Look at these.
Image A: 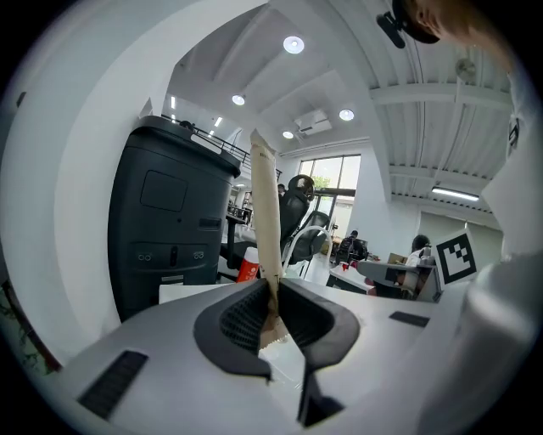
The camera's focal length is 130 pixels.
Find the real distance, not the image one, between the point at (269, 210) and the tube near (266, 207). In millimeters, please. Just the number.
4

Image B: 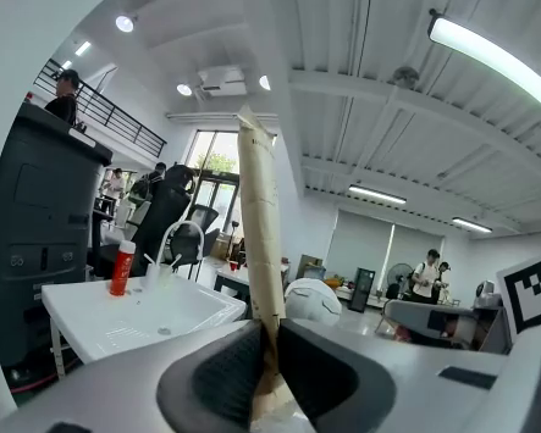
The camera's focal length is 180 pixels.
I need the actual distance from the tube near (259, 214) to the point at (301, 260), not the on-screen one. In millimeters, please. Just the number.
4908

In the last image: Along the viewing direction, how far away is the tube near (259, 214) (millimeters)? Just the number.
108

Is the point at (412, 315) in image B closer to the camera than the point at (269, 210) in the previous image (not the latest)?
no

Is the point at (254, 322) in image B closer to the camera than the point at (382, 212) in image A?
yes

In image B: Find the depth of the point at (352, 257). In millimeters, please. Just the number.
4691

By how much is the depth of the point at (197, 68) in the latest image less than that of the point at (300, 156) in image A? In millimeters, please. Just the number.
1844

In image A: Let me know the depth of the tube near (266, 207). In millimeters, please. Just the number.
106

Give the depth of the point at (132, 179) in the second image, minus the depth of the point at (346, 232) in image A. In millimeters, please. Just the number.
783

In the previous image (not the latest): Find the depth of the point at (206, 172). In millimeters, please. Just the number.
485

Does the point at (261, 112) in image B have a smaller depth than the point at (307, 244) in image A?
no

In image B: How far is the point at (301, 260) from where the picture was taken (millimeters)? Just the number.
4802

